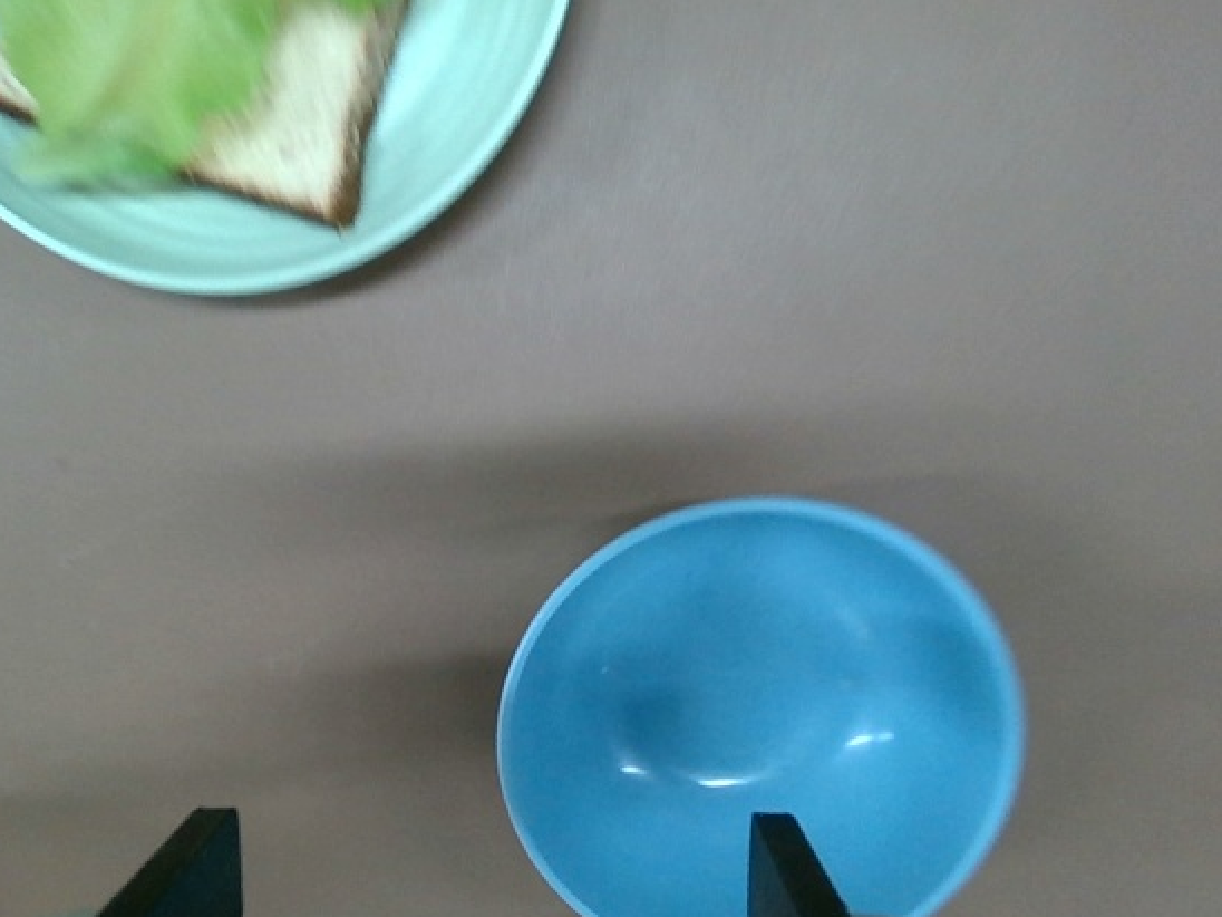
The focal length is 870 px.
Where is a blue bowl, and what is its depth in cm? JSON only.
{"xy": [748, 657], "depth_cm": 26.1}
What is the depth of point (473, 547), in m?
0.27
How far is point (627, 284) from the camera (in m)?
0.25
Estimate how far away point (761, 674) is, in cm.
26.3
